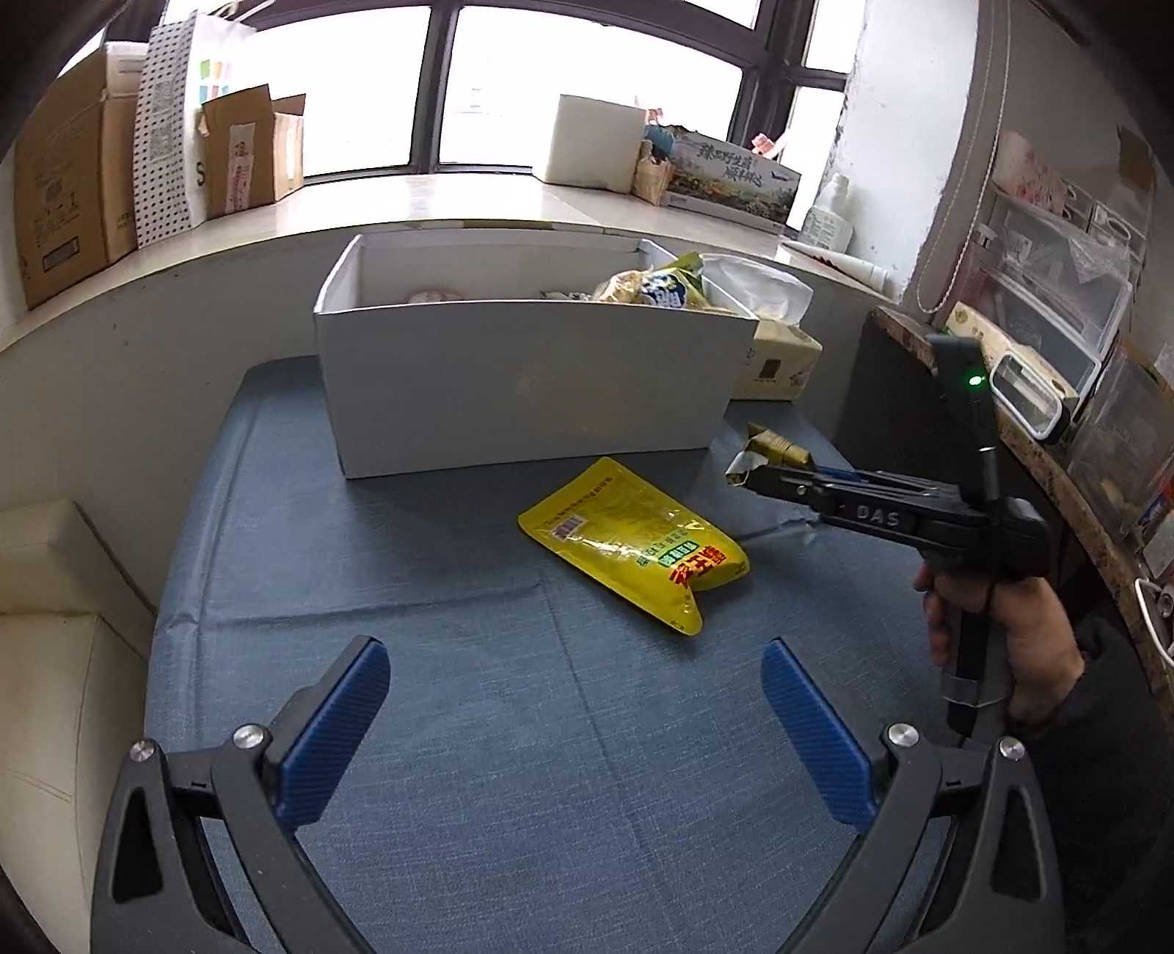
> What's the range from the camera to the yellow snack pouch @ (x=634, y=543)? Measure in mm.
258 mm
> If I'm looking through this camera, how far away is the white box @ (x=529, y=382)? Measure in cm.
27.0 cm
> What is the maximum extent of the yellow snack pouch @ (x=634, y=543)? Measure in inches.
4.5 in
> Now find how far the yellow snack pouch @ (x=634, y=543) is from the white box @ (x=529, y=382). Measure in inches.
4.6 in
